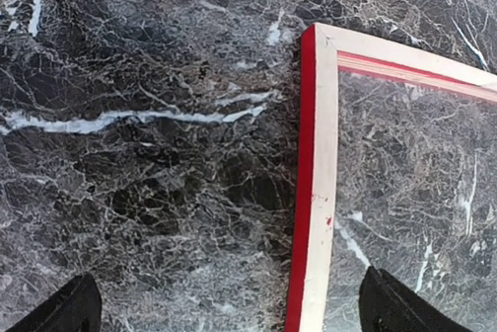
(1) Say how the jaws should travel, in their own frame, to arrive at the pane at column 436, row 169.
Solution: right: 160 mm, down: 40 mm and forward: 124 mm
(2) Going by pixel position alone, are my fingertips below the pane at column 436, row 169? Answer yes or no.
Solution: yes
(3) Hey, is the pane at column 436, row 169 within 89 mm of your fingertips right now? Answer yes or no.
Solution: no
